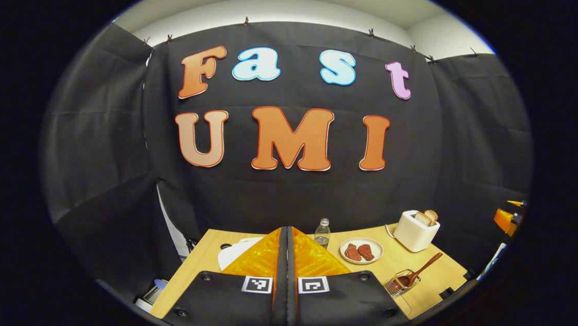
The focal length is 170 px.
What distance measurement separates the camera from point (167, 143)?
78.4 centimetres

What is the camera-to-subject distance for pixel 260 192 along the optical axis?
79.2 centimetres

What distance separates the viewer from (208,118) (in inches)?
28.03

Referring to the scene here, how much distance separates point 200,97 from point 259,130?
0.380m

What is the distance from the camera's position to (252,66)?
66.2 centimetres

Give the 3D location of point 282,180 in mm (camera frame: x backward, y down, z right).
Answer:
(-773, 93, -33)

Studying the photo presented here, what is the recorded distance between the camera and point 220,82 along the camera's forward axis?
67.5 cm

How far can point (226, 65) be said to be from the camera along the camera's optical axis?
65.5 cm

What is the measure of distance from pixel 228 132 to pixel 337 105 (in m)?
0.523

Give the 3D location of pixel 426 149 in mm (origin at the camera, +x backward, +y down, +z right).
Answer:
(-725, -88, 812)

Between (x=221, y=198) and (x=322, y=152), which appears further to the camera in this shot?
(x=221, y=198)

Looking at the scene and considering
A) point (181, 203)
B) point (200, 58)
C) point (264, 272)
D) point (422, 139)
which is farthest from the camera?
point (181, 203)

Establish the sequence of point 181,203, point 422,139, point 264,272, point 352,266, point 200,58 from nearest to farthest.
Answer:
point 264,272 → point 352,266 → point 200,58 → point 422,139 → point 181,203

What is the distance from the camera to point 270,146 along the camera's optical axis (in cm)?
73.3

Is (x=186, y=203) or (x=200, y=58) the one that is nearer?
(x=200, y=58)

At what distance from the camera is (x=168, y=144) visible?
2.589 feet

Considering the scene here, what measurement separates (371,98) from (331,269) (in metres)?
0.835

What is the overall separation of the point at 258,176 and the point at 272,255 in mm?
691

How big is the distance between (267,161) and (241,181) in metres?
0.179

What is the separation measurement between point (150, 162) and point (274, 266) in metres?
1.054

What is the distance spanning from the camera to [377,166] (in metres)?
0.751

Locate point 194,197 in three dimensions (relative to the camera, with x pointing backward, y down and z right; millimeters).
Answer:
(-857, 236, -560)

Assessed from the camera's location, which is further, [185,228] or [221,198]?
[185,228]
